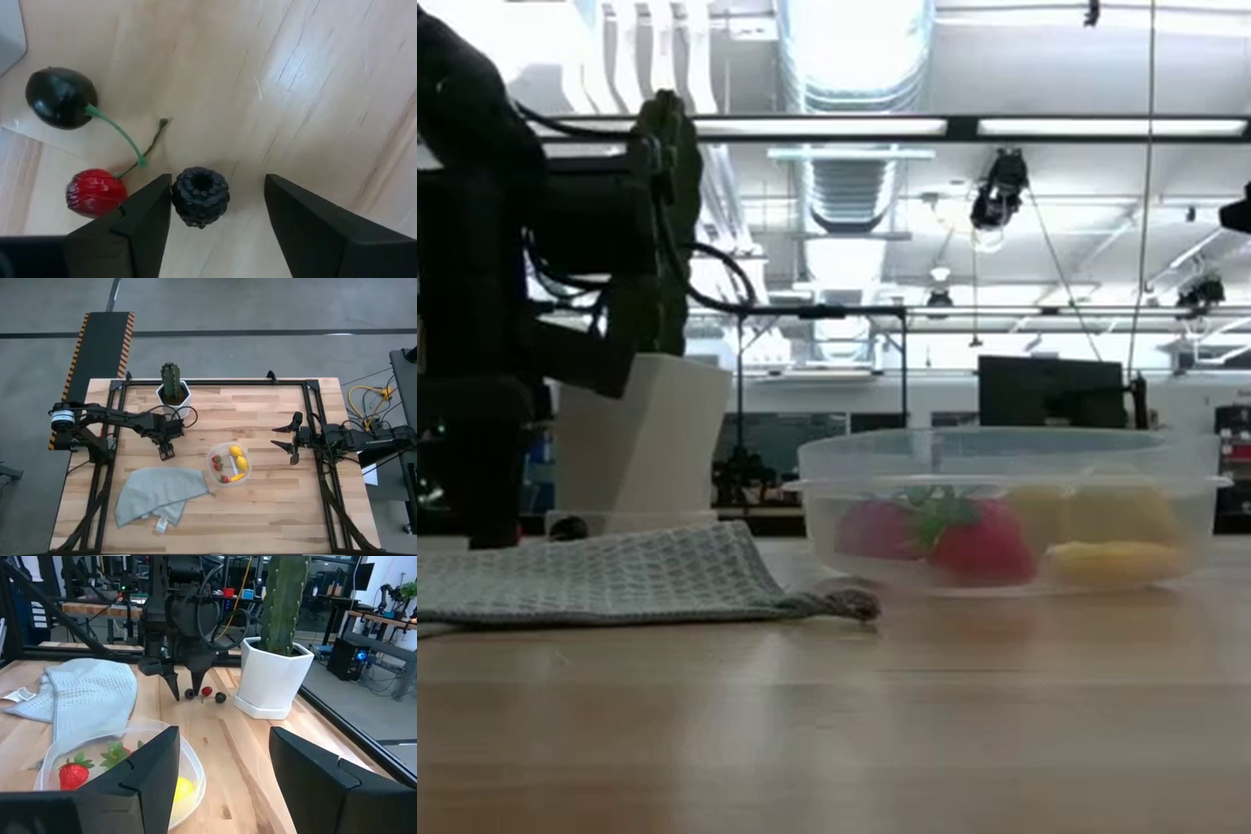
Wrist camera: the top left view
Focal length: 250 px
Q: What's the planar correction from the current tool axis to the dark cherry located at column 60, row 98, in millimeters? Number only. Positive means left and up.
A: [64, 38]
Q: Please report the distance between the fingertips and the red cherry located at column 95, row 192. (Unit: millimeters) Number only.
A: 54
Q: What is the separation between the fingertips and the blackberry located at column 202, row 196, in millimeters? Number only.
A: 9
